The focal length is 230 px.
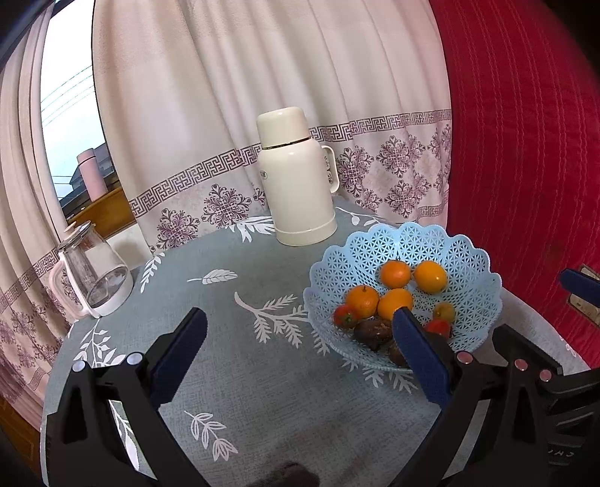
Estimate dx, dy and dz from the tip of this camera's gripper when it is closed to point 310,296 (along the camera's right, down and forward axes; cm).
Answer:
(1.4, 1.9, 11.2)

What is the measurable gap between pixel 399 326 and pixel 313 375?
142 millimetres

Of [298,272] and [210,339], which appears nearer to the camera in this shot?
[210,339]

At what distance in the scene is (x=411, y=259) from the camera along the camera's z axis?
0.949 ft

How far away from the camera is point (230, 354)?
24.8 centimetres

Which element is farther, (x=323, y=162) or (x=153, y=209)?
(x=153, y=209)

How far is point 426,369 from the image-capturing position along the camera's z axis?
6.8 cm

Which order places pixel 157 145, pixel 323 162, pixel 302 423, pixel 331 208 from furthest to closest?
pixel 157 145 > pixel 331 208 > pixel 323 162 > pixel 302 423

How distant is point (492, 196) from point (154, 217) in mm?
1214

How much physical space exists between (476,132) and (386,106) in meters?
0.481

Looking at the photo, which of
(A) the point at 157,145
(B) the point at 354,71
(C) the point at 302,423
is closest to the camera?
(C) the point at 302,423

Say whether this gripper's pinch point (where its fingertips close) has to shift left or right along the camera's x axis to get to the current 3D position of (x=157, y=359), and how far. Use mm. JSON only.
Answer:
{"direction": "left", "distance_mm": 50}

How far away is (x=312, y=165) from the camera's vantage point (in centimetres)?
37.4

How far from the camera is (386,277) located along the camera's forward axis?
0.267 meters

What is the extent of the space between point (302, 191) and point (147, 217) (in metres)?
0.412

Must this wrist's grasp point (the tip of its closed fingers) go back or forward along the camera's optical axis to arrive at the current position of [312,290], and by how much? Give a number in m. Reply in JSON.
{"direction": "forward", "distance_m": 0.121}

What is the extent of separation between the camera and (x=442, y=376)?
57 millimetres

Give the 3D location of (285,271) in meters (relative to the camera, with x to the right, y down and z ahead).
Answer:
(-0.019, 0.041, 0.366)

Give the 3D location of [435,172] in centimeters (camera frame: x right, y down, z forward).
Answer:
(57.0, -30.3, 80.0)

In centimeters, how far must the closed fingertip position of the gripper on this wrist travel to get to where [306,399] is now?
12.3

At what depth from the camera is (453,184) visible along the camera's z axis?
893mm

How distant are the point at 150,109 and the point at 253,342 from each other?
0.584 meters

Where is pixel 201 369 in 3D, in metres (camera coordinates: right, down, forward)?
(-0.117, 0.151, 0.234)

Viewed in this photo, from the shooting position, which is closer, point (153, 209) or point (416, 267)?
point (416, 267)

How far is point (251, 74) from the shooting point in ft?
1.572

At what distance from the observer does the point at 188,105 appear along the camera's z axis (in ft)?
1.485

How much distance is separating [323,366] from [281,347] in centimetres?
5.7
